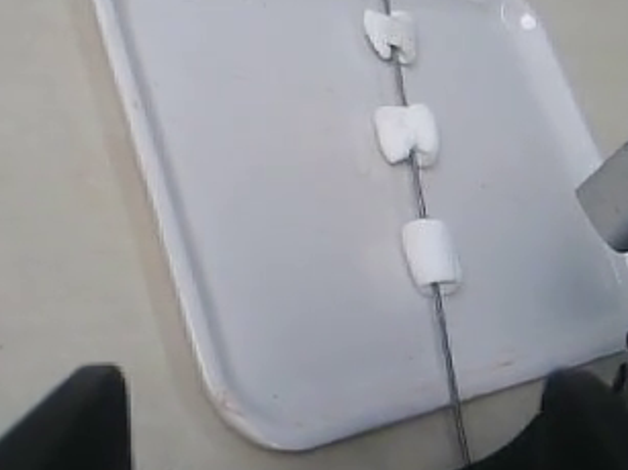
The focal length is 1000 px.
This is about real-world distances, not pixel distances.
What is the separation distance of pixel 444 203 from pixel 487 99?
0.076 meters

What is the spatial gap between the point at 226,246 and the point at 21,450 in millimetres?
246

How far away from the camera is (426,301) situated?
0.390 metres

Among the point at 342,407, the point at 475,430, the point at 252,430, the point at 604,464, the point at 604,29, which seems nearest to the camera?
the point at 604,464

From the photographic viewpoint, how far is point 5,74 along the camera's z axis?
12.49 inches

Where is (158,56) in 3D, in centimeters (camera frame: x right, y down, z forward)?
(-5.6, -6.4, 35.7)

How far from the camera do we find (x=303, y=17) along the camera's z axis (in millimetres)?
414

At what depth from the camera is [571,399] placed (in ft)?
0.354

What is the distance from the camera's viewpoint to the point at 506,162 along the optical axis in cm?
45.8

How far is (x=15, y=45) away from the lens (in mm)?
324

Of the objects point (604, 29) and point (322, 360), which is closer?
point (322, 360)

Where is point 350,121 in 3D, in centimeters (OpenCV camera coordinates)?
(1.5, -4.6, 40.6)

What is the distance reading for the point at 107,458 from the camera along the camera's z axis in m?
0.108

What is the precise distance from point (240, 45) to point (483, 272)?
13.7 cm

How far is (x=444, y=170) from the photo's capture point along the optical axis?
0.429 m

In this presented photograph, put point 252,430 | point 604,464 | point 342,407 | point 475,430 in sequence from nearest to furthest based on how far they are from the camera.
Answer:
point 604,464, point 252,430, point 342,407, point 475,430

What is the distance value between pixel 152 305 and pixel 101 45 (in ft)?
0.310

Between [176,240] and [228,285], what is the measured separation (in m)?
0.024

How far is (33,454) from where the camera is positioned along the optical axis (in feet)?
0.310

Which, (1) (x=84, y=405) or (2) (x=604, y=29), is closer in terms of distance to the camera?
(1) (x=84, y=405)

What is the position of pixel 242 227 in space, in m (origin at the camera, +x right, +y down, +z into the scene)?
(-0.025, -0.003, 0.349)

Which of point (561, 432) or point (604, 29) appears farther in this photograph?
point (604, 29)

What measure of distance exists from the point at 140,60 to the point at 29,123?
5.2cm
